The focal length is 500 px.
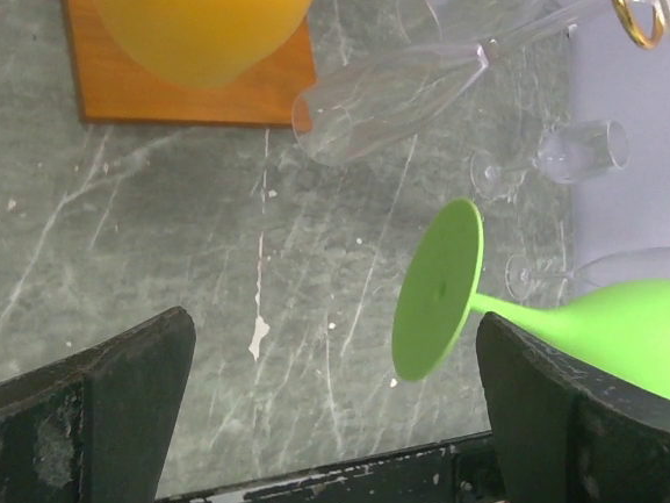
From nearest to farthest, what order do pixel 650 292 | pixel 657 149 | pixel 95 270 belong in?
pixel 650 292 < pixel 95 270 < pixel 657 149

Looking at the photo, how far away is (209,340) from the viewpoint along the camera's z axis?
41.9 centimetres

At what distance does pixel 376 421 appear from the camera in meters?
0.525

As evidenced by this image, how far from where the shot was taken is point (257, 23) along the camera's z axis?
20.4cm

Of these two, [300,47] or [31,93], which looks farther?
[300,47]

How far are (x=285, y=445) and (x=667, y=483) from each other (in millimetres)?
434

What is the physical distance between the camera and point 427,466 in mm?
563

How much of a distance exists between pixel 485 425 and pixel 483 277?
19.3 centimetres

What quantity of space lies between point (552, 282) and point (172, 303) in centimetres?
60.0

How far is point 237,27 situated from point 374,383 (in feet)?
1.330

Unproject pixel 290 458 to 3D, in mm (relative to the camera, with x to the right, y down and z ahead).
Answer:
(-40, 189, 458)

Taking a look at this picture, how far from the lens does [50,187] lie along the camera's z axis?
0.356 metres

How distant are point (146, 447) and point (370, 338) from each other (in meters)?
0.426

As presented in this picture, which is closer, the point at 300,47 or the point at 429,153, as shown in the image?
the point at 300,47

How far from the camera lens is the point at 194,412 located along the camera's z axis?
0.406 meters

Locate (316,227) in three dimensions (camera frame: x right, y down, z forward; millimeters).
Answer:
(-18, -24, 496)

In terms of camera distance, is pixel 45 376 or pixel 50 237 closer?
pixel 45 376

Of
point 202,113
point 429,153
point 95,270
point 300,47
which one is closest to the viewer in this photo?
point 95,270

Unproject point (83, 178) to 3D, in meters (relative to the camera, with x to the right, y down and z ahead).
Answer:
(-0.182, -0.053, 0.369)

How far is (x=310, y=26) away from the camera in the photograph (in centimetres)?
51.2

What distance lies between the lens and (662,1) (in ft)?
0.569

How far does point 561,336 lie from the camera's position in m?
0.194

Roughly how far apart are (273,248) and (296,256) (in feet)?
0.086
